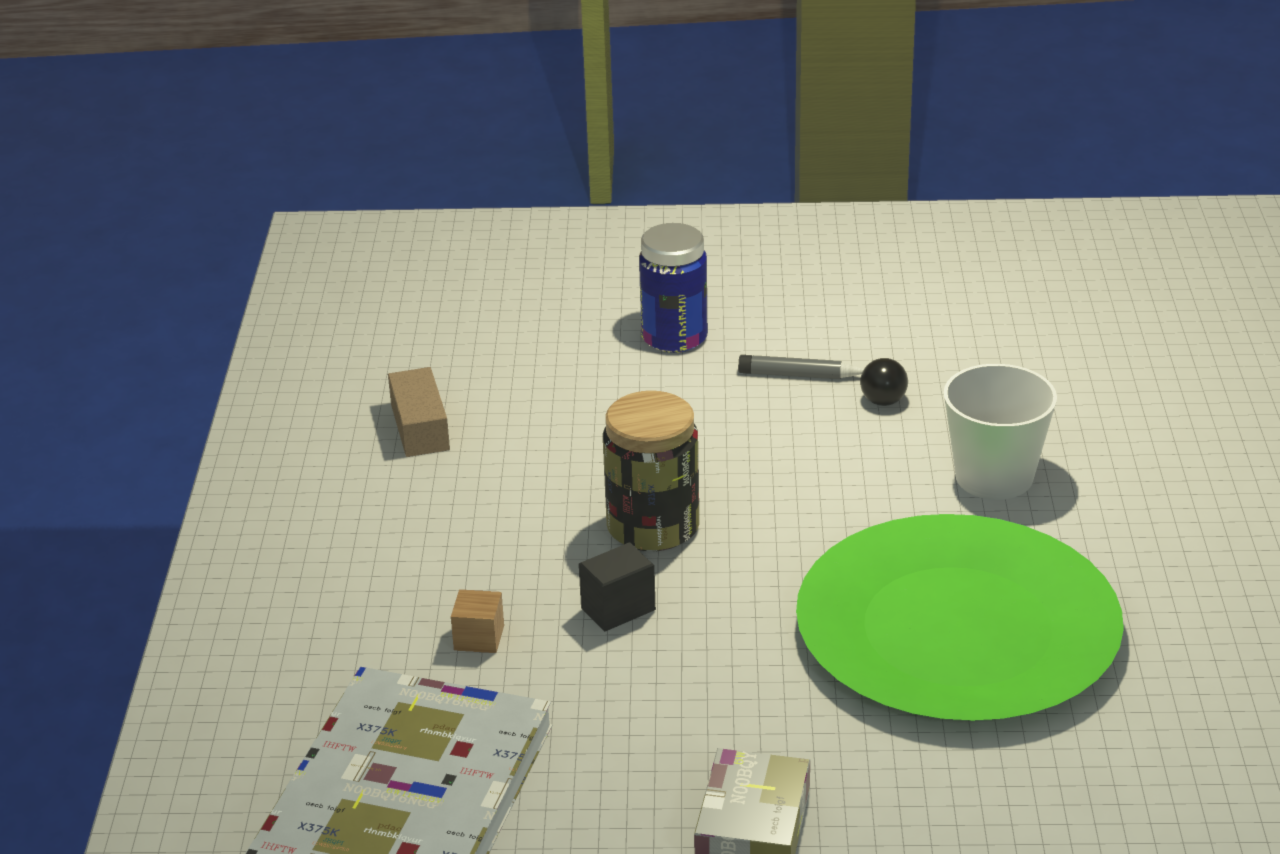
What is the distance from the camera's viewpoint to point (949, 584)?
1.82 m

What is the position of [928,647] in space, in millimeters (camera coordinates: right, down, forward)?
(218, 167, 1755)

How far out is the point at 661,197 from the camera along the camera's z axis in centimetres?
361.6

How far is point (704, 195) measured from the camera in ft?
11.87

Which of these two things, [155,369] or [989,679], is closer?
[989,679]

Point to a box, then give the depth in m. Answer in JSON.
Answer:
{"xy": [753, 804], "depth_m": 1.588}

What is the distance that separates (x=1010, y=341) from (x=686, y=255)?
31.0cm

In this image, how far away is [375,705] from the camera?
1690mm

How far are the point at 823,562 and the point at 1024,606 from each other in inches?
6.26

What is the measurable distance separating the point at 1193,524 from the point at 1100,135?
196.7 centimetres

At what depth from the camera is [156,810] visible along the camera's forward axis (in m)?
1.64

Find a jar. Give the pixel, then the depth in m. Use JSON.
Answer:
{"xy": [673, 287], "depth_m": 2.064}

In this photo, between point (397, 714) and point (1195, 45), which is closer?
point (397, 714)

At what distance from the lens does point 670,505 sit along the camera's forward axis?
183.9cm

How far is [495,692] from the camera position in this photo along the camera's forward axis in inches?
66.84

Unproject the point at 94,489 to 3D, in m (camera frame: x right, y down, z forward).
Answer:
(-0.709, 0.081, 3.019)

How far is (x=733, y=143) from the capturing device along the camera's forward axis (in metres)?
3.76

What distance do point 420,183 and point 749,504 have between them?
6.127ft

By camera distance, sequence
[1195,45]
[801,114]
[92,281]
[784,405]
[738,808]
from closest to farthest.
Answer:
[738,808], [784,405], [801,114], [92,281], [1195,45]
